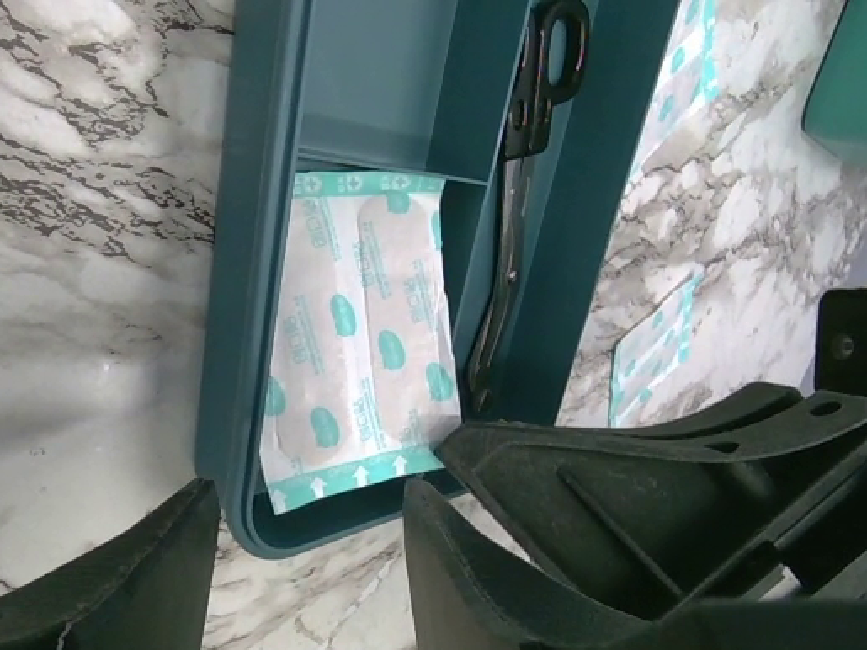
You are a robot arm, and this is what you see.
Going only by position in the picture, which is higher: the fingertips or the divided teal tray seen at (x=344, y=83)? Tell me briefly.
In the picture, the divided teal tray seen at (x=344, y=83) appears higher than the fingertips.
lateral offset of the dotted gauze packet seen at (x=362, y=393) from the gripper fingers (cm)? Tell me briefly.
1.3 centimeters right, more or less.
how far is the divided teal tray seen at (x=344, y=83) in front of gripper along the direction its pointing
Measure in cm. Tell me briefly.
The divided teal tray: 9.6 centimeters.
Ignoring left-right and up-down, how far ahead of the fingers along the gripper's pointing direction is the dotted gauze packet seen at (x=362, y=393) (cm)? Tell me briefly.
4.3 centimeters more.
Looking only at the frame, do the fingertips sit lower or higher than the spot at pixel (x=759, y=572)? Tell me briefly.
The fingertips are higher in the frame.
